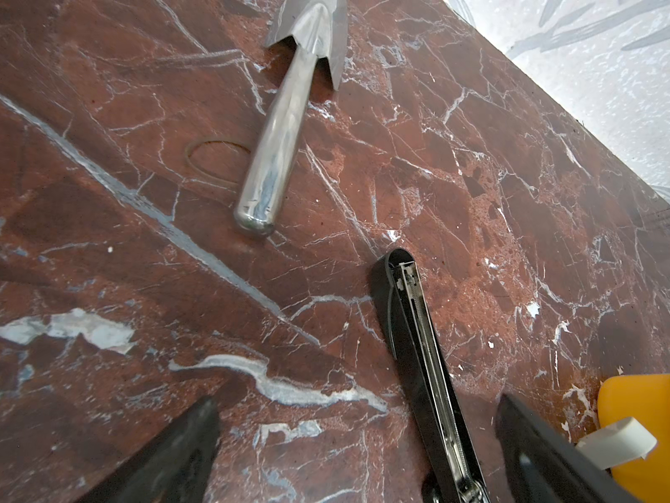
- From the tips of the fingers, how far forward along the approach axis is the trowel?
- 0.206 m
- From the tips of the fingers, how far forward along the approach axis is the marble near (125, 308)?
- 0.050 m
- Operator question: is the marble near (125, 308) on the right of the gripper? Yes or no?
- No
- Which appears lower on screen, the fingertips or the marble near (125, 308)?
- The fingertips
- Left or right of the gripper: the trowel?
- Left
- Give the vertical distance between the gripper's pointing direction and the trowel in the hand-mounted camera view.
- Up: 0.137 m
